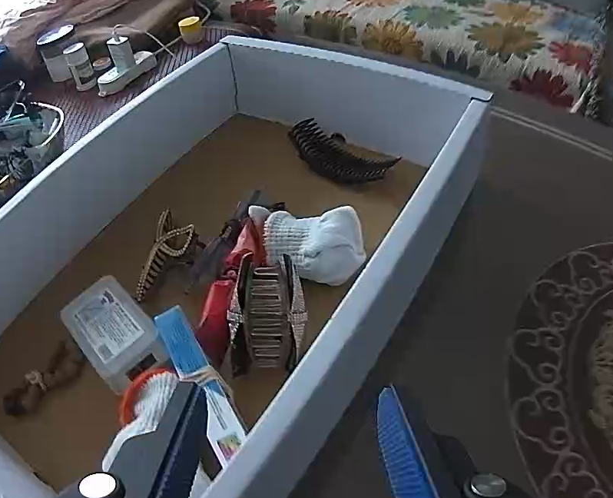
Figure out whether the spot at [186, 238] or the spot at [386, 343] is nearer the camera.

The spot at [386, 343].

Tell me the distance between the camera and the spot at [126, 145].

453 mm.

Which of these two is further from the camera: the spot at [8, 47], the spot at [69, 268]?

The spot at [8, 47].

Tell me the distance between the spot at [186, 238] and the spot at [8, 47].

844 mm.

